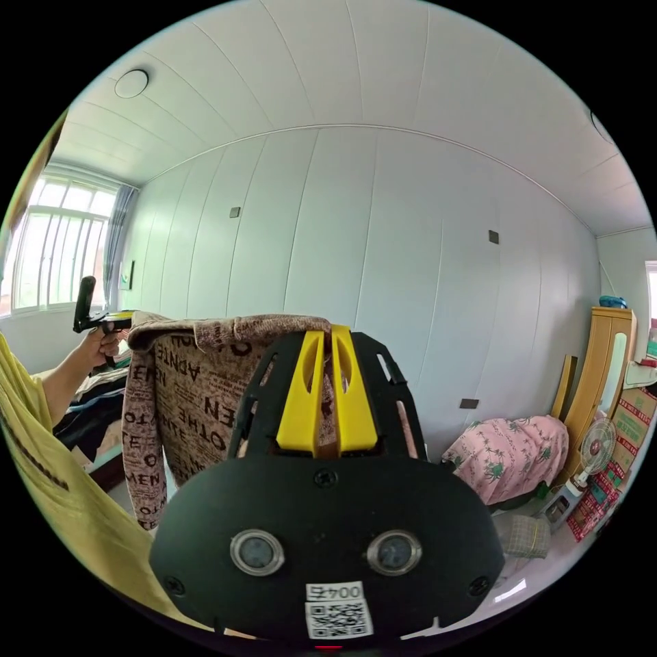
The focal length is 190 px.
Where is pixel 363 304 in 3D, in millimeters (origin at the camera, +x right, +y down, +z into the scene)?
(264, -219, 1398)

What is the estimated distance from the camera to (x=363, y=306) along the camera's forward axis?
1.399 m

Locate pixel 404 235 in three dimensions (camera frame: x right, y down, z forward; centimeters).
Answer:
(56.9, -73.1, 124.5)

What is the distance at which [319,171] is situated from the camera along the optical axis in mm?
1257

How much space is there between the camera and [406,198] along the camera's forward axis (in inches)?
46.64

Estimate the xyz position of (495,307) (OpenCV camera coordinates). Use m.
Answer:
(1.348, -0.208, 1.179)

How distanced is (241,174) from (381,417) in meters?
2.228

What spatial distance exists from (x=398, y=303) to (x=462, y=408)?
110.9 cm

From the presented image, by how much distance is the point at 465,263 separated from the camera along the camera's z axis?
1.182 m

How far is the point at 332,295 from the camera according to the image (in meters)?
1.429

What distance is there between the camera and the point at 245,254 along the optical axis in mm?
1501

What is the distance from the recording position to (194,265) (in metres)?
1.627

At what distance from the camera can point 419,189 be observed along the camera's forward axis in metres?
1.147

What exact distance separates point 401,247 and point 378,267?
0.232 meters

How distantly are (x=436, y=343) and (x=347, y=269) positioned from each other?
892 mm

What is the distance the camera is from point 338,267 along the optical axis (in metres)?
1.383

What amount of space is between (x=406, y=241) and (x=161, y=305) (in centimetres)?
272.9

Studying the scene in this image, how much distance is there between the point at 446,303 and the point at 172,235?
293.2 cm

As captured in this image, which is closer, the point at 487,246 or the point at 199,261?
the point at 487,246

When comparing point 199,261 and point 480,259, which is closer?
point 480,259
